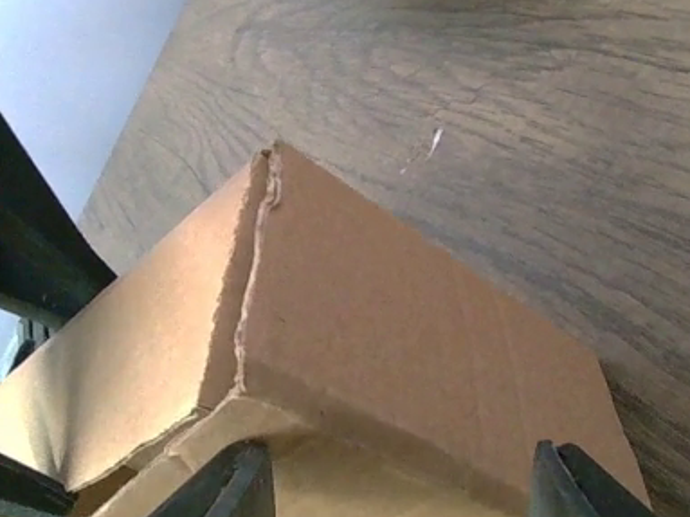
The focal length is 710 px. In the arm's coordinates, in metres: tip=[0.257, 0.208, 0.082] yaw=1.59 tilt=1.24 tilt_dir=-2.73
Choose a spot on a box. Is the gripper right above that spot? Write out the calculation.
Box: pixel (294, 319)
Spot straight below the gripper: (419, 489)
Offset right in the picture ≈ -0.003 m
Offset up in the picture ≈ 0.020 m
Picture right, in the arm's axes = (cos(yaw), sin(yaw)) = (cos(1.59), sin(1.59)) = (-0.019, 1.000)
Picture up, in the arm's axes = (-sin(yaw), cos(yaw)) = (-1.000, -0.019)
Move = offset right * picture right + offset up * picture up = -0.003 * (-0.019, 1.000) + 0.020 * (-1.000, -0.019) = (-0.020, -0.003) m
New position = tip + move = (0.257, 0.208) + (-0.020, -0.003) = (0.237, 0.205) m
Distance to move = sqrt((-0.020)^2 + (-0.003)^2) = 0.02022 m
Lined up (within 0.02 m)? 0.02022 >= 0.02, so no
